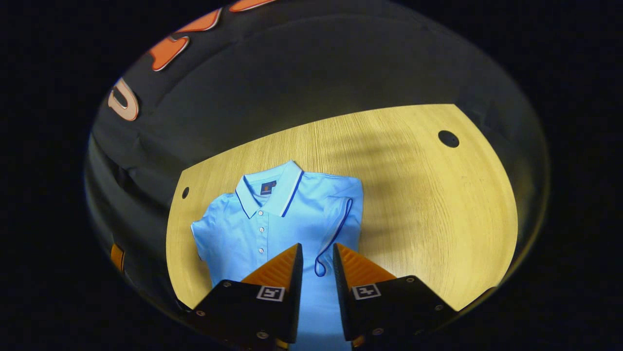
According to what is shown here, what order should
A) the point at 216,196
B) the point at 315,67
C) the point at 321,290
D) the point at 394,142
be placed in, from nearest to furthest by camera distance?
the point at 321,290
the point at 315,67
the point at 394,142
the point at 216,196

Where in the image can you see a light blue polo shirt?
(272,234)

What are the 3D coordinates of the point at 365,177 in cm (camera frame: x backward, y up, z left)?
(-25.2, 0.4, -9.0)

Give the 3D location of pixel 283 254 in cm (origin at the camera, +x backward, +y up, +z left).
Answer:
(-11.8, -7.2, 2.4)

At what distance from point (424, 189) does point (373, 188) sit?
9.0 centimetres

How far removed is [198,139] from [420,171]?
21.74 inches

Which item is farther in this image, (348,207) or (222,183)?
(222,183)

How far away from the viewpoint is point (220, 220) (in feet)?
0.973

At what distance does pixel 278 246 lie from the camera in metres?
0.238

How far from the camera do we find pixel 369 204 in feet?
0.751

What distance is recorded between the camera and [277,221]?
261 millimetres

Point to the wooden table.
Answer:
(428, 204)

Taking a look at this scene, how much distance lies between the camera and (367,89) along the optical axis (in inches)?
10.06

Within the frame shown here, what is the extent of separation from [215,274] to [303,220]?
10.24 inches

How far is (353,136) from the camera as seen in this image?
299mm

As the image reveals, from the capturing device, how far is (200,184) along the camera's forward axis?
408 mm

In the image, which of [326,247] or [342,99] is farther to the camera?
[342,99]

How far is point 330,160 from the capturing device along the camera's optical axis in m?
0.291

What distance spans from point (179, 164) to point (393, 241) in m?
0.739
